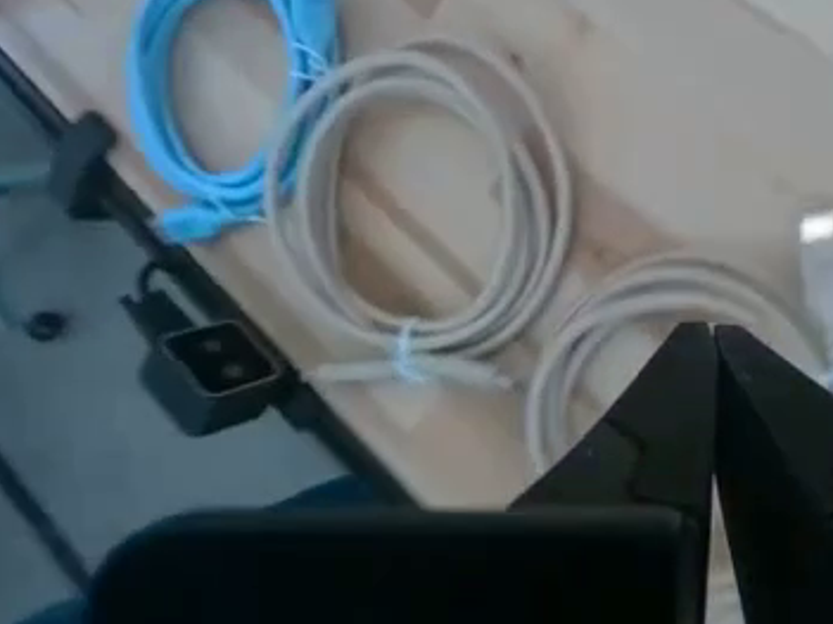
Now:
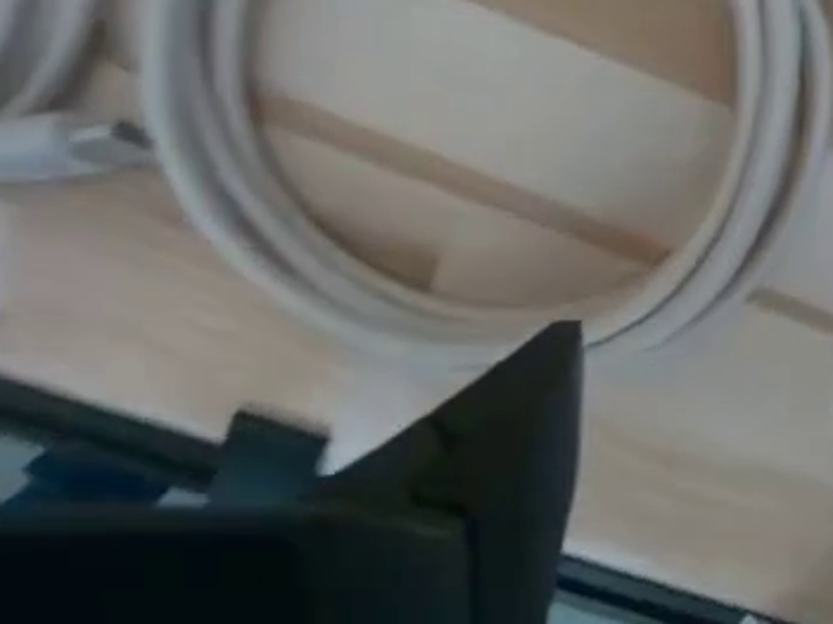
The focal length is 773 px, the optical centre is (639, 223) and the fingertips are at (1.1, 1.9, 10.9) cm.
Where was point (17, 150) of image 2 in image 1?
[470, 374]
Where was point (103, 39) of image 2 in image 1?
[522, 335]
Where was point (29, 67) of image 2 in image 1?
[492, 338]
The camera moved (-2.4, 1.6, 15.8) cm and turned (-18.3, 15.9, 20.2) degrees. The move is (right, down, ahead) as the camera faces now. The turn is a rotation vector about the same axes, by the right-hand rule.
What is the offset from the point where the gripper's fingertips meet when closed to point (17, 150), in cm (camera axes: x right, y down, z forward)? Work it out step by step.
Same point in image 1: (470, 374)
Lens distortion: small
Without the rotation = (470, 374) rotated by (18.3, -15.9, -20.2) degrees = (260, 224)
Disparity in x = 260 − 17 = 243 px
Pixels from centre = 260 − 639 = -379 px
Depth = (focal length × move right − pixels from centre × move ahead) ÷ disparity = (773 × (-2.4) − (-379) × 15.8) ÷ 243 = (-1855.2 − (-5988.2)) ÷ 243 = 4133 ÷ 243 = 17.0 cm
Right of the camera ≈ -13.9 cm
Down from the camera ≈ -1.6 cm
From the fingertips = (right, down, depth) − fingertips = (-13.9, -1.6, 17.0) − (1.1, 1.9, 10.9) = (-15.0, -3.5, 6.1) cm
If I closed now, would that point be between the fingertips? no
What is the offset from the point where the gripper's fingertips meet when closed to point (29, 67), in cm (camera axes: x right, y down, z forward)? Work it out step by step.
Same point in image 1: (492, 338)
Lens distortion: small
Without the rotation = (492, 338) rotated by (18.3, -15.9, -20.2) degrees = (266, 180)
Disparity in x = 266 − 29 = 237 px
Pixels from centre = 266 − 639 = -373 px
Depth = (focal length × move right − pixels from centre × move ahead) ÷ disparity = (773 × (-2.4) − (-373) × 15.8) ÷ 237 = (-1855.2 − (-5893.4)) ÷ 237 = 4038.2 ÷ 237 = 17.0 cm
Right of the camera ≈ -13.6 cm
Down from the camera ≈ -3.5 cm
From the fingertips = (right, down, depth) − fingertips = (-13.6, -3.5, 17.0) − (1.1, 1.9, 10.9) = (-14.7, -5.4, 6.1) cm
If I closed now, would that point be between the fingertips? no
